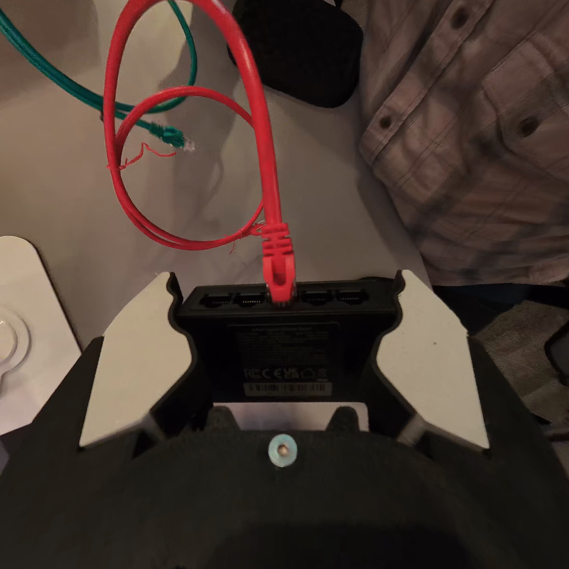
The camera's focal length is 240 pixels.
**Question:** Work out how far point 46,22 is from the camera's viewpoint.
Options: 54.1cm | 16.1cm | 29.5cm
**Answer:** 29.5cm

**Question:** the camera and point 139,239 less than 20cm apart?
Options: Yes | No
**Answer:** No

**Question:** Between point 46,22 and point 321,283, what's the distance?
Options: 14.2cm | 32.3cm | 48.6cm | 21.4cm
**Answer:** 48.6cm

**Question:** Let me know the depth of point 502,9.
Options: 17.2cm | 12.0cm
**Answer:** 17.2cm

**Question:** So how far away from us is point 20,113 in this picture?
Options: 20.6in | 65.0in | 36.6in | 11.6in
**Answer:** 11.6in

